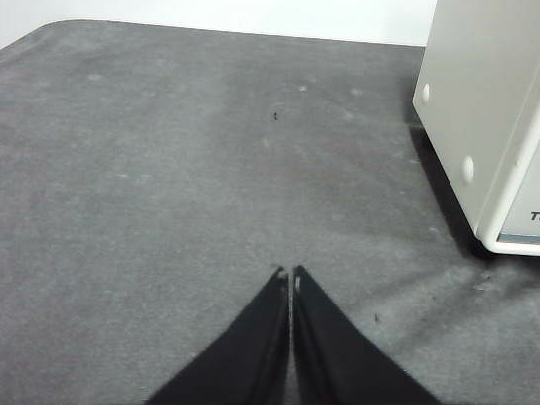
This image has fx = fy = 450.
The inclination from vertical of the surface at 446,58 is 0°.
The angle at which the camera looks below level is 38°.
